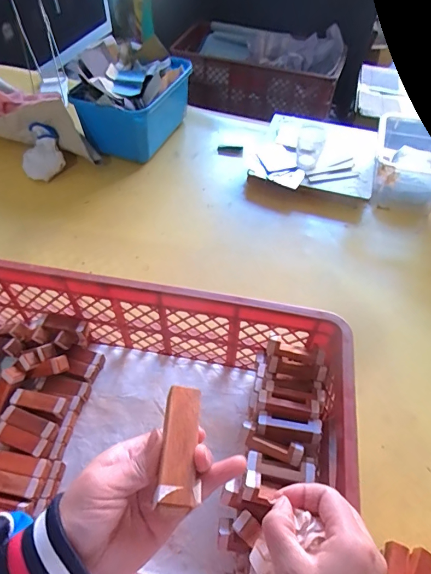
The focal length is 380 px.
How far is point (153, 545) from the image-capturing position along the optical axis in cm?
25.2

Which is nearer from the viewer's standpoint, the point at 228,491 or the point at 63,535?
the point at 63,535

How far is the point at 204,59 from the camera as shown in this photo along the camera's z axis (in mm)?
1430

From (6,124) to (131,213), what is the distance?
1.427ft

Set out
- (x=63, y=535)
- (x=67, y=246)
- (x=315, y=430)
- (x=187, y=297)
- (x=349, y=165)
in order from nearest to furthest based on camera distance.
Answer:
1. (x=63, y=535)
2. (x=315, y=430)
3. (x=187, y=297)
4. (x=67, y=246)
5. (x=349, y=165)

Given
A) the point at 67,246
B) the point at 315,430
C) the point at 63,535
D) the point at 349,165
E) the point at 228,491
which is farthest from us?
the point at 349,165

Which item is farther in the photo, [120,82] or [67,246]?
[120,82]

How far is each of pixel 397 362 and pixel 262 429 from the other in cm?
31.7

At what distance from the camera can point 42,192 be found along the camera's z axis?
92.2cm

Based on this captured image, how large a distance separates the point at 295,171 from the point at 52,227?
1.891ft

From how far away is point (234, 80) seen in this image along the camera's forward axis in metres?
1.446

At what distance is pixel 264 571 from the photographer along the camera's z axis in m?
0.267

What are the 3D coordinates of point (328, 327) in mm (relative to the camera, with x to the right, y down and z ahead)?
(150, 54, 512)

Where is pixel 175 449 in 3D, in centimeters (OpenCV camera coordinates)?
(-2.6, 10.5, 24.8)

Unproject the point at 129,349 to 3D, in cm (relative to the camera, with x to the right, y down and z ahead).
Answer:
(-14.5, 10.5, 65.0)

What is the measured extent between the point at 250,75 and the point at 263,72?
50 mm

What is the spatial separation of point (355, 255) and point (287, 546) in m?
0.668

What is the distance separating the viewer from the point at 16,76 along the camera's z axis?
1.274 meters

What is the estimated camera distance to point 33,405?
54.5cm

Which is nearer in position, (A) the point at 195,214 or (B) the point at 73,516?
(B) the point at 73,516

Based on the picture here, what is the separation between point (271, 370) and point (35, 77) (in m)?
1.234

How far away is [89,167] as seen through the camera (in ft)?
3.076

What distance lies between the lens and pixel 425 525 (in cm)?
51.0
